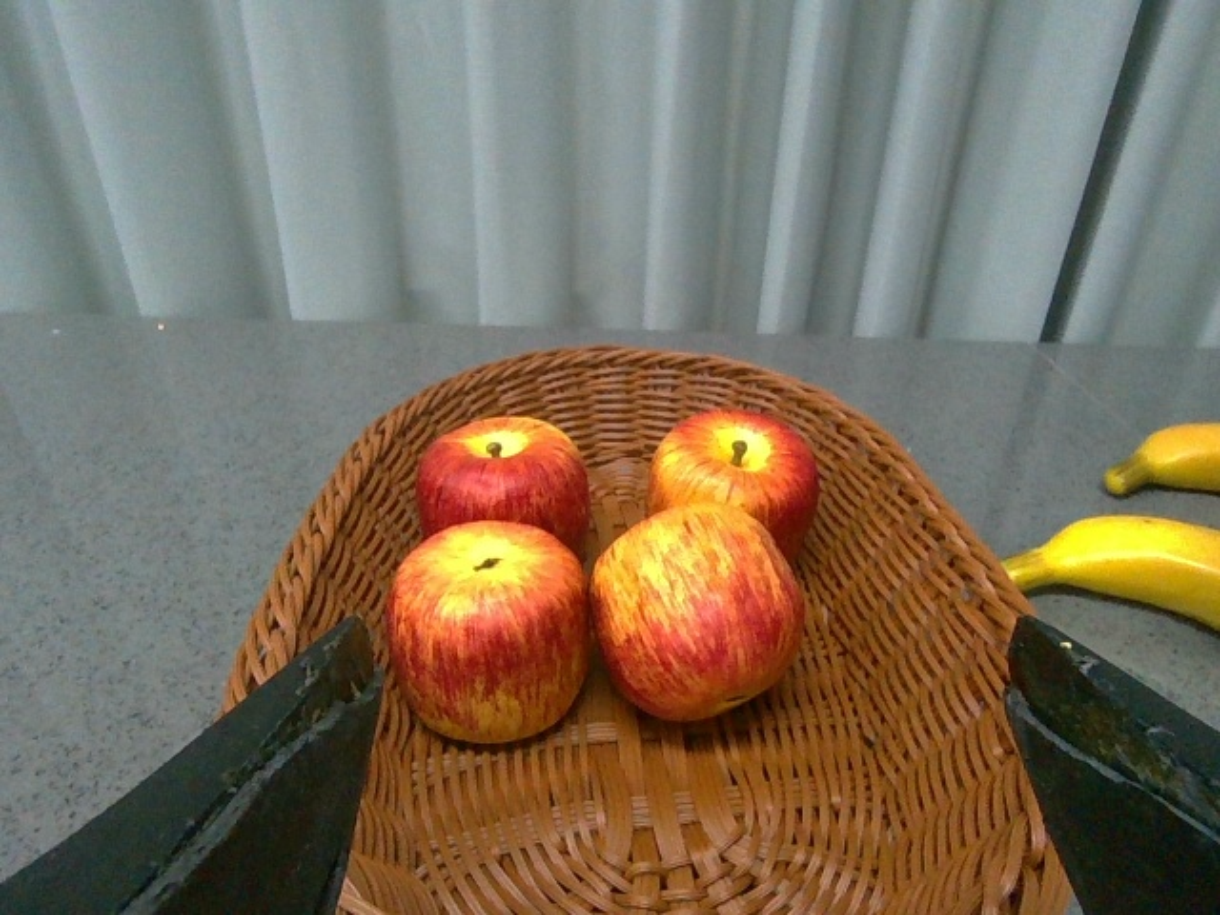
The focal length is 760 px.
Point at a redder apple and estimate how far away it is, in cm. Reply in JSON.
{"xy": [488, 599], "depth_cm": 22.9}
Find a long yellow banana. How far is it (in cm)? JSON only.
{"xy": [1179, 456], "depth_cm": 42.3}
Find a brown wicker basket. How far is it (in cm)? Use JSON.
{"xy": [862, 790], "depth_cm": 24.1}
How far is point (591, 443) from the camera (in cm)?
41.7
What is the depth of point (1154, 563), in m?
0.330
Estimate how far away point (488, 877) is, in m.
0.217
